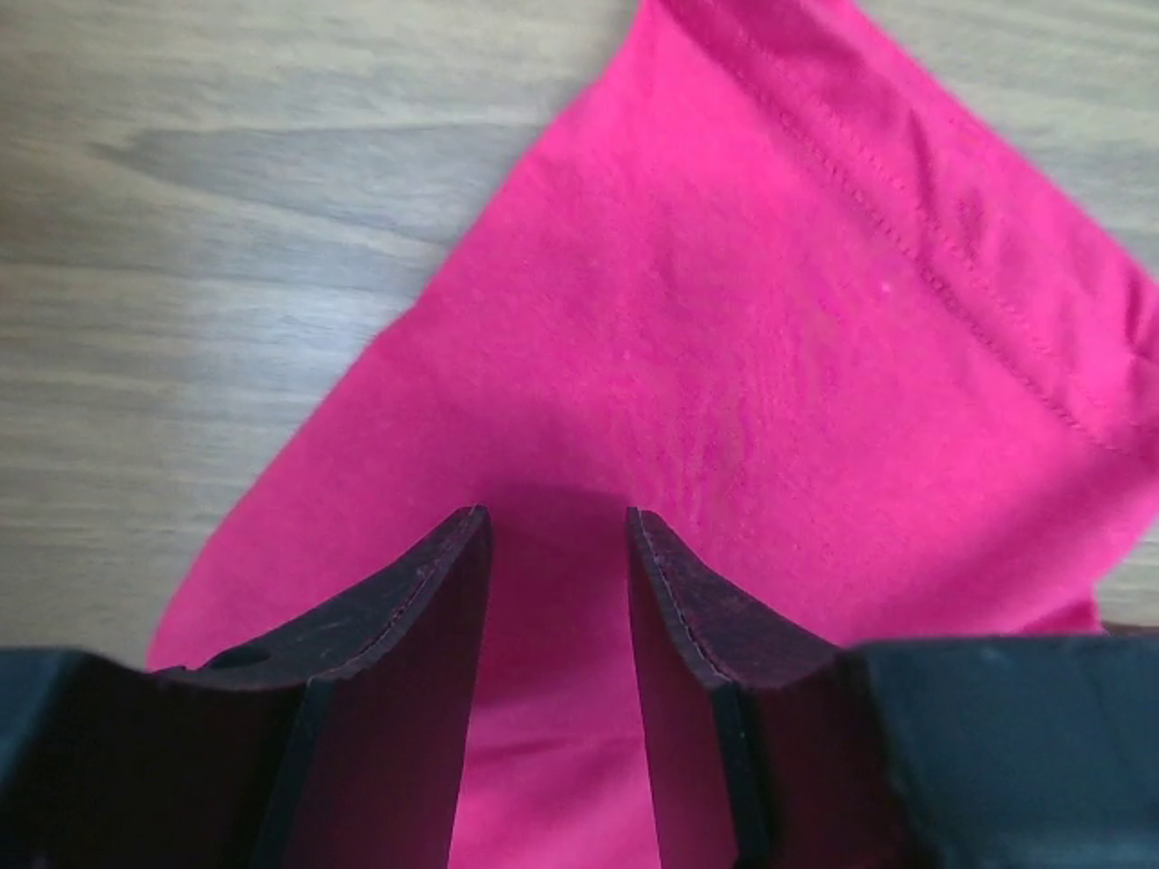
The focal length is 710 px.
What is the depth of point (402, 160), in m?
0.143
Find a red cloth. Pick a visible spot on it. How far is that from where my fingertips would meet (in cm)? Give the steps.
Where the fingertips would meet: pixel (556, 522), depth ~ 14.9 cm
Red cloth: pixel (770, 306), depth ~ 14.9 cm
Ahead = object depth - fingertip depth = 14.9 - 14.9 = 0.0 cm
Right of the fingertips ~ 4.5 cm
Down from the fingertips ~ -4.5 cm
Straight-line distance = sqrt(ahead**2 + right**2 + down**2) = sqrt(0.0**2 + 4.5**2 + (-4.5)**2) = 6.4 cm
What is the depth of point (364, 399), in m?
0.148
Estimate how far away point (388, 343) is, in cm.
14.6
